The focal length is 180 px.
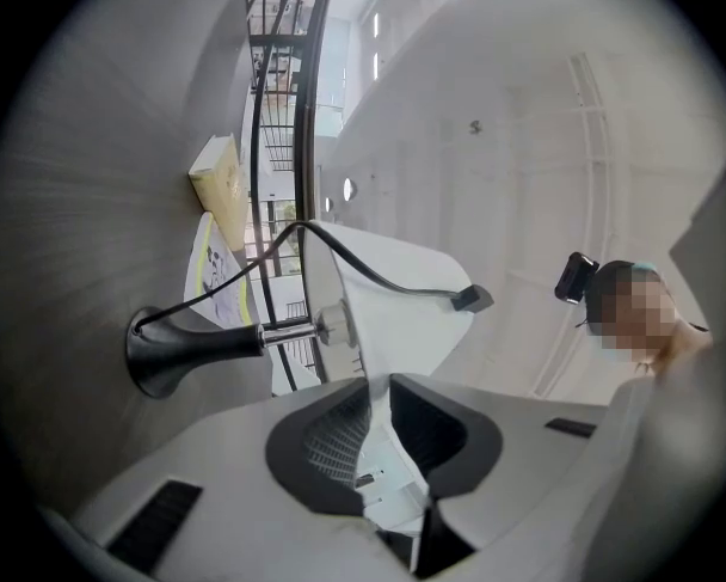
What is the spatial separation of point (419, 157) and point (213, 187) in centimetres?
379.1

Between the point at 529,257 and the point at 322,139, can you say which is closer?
the point at 529,257

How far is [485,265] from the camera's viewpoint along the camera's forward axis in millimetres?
2356

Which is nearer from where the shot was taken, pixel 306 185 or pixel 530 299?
pixel 306 185

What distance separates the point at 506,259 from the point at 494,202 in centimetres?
81.6

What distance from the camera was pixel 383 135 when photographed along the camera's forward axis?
345.3 centimetres

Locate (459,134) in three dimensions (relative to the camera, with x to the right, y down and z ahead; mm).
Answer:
(1507, -2464, 2080)

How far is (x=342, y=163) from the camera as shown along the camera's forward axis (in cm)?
521.4

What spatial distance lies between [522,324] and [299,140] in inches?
115.81

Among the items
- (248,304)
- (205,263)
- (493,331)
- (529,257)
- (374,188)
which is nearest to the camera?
(205,263)

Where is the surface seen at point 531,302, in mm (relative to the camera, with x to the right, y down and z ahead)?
(2141, 158, 1782)

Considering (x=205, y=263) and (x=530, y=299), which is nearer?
(x=205, y=263)

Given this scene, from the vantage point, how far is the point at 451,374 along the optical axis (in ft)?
10.138

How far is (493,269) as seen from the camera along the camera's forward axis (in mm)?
2239

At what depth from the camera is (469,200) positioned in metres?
2.344

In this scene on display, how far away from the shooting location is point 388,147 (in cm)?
346.7

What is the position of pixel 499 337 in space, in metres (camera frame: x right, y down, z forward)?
(2.013, 0.695, 2.239)

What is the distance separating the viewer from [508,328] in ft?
6.938

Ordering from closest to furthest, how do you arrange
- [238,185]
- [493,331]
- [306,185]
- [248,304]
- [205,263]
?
[205,263], [238,185], [248,304], [306,185], [493,331]

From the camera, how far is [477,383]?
2.617 m

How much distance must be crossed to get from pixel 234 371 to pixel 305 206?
2.124 feet

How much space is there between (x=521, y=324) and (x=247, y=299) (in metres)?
2.891

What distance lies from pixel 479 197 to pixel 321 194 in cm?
648.1
